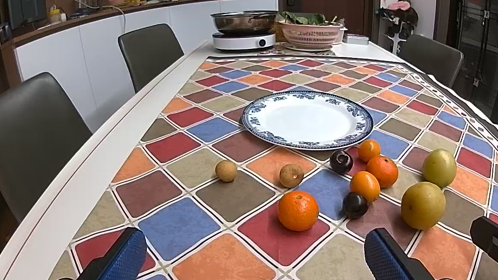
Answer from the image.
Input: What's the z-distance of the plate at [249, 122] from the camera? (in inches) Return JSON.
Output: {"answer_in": 16.6}
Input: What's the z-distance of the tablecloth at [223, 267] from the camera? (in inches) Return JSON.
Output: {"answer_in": 8.6}
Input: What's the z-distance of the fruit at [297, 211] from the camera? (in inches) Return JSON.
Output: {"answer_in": 9.3}
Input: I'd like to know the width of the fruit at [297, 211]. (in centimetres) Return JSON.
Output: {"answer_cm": 4.0}
